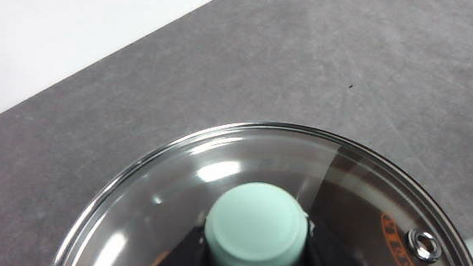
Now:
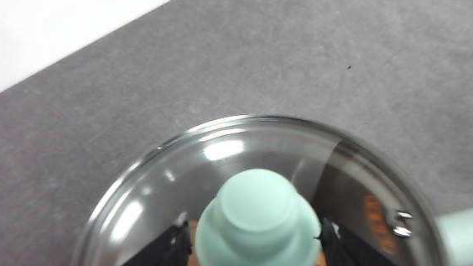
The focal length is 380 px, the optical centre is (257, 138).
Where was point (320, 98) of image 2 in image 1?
[322, 118]
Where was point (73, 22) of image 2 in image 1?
[67, 46]
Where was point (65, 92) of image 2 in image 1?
[58, 117]
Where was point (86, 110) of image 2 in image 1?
[79, 135]
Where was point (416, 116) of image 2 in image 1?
[423, 134]
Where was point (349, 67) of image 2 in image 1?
[350, 86]
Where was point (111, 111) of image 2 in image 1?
[104, 135]
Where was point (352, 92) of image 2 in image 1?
[355, 111]
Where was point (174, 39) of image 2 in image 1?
[171, 62]
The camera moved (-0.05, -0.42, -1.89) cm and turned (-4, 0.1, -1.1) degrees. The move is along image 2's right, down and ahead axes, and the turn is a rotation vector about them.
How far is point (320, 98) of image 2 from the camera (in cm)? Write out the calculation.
Match in image 1: (322, 118)
Lens distortion: small
With the camera's turn undone = (322, 118) rotated by (4, -0.1, 1.1) degrees = (322, 93)
Disparity in y = 93 − 98 = -5 px, too small to triangulate
Estimated depth ≈ 42.7 cm
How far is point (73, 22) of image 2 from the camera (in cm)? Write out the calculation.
Match in image 1: (67, 46)
Lens distortion: small
With the camera's turn undone = (67, 46) rotated by (4, -0.1, 1.1) degrees = (64, 14)
Disparity in x = 64 − 73 = -9 px, too small to triangulate
Estimated depth ≈ 47.9 cm
